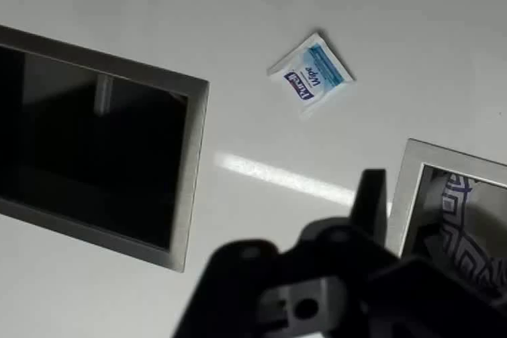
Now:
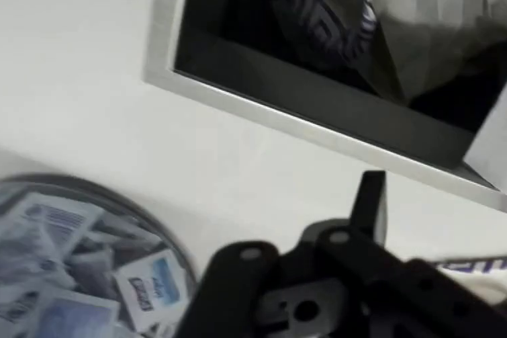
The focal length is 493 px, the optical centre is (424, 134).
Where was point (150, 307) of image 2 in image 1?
out of view
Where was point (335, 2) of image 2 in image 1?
[477, 235]
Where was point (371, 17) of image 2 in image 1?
out of view
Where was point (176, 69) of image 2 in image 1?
hidden
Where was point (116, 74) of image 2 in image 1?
hidden
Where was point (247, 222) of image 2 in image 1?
out of view
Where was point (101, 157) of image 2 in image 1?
out of view
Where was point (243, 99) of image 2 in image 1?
out of view
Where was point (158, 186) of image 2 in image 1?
out of view
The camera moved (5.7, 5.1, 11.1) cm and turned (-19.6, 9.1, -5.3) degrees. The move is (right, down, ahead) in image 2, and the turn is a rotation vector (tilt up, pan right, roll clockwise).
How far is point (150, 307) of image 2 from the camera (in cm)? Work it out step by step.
In image 1: out of view, so can't triangulate
Depth: about 40.5 cm
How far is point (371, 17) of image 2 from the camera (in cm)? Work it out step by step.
In image 1: out of view, so can't triangulate
Depth: about 45.2 cm
